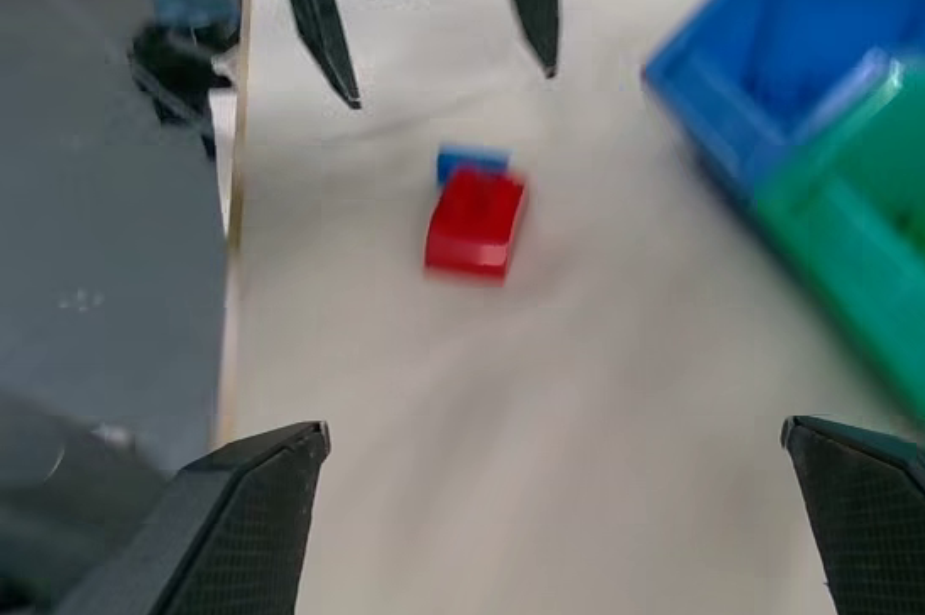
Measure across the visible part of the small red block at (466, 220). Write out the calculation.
Actual size ≈ 3.1 cm
Endpoints: (434, 215), (514, 228)
Apparent size = √((514 - 434)² + (228 - 215)²) = 81 px
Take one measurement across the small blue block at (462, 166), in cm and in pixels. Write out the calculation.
Actual size ≈ 3.1 cm
Endpoints: (437, 166), (508, 166)
Apparent size = 508 - 437 = 71 px
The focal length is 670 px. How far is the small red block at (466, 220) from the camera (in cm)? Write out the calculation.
Depth = focal length × actual size / apparent size = 670 × 3.1 / 81 = 25.6 cm
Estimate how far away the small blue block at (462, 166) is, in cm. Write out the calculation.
Depth = focal length × actual size / apparent size = 670 × 3.1 / 71 = 29.3 cm
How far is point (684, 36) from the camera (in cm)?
31.7
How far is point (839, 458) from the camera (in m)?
0.087
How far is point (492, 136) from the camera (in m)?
0.336
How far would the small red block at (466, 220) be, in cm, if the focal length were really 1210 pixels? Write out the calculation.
Depth = focal length × actual size / apparent size = 1210 × 3.1 / 81 = 46.3 cm
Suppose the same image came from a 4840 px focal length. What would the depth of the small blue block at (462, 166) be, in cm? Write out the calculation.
Depth = focal length × actual size / apparent size = 4840 × 3.1 / 71 = 211.3 cm
